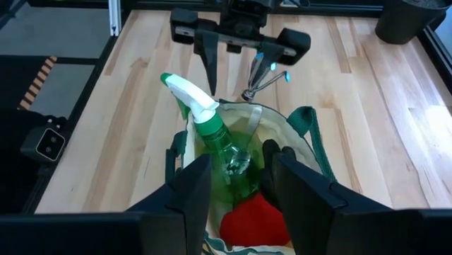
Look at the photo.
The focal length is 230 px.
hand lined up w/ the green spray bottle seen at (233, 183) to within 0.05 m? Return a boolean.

False

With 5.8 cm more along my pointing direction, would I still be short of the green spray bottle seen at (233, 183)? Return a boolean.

True

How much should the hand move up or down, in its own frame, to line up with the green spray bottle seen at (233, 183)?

Down by 0.104 m

